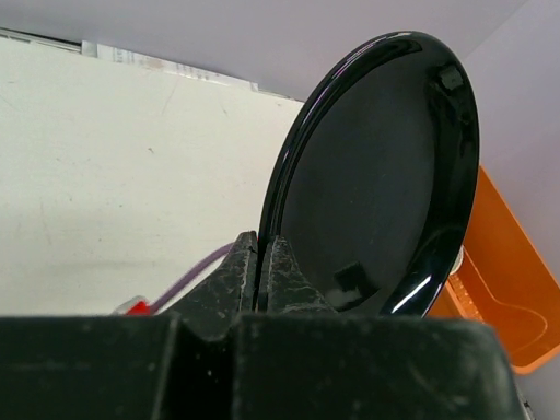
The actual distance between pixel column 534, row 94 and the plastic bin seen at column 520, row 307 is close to 40.3 centimeters.
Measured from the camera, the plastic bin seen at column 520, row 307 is 71.8 centimeters away.
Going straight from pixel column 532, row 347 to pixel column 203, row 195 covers 52.8 centimeters.
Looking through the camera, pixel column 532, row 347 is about 62.6 centimeters away.
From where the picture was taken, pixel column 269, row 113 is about 80.2 centimeters away.
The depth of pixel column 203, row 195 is 62.7 centimeters.
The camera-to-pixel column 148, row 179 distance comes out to 59.0 centimeters.
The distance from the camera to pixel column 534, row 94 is 80.5 centimeters.
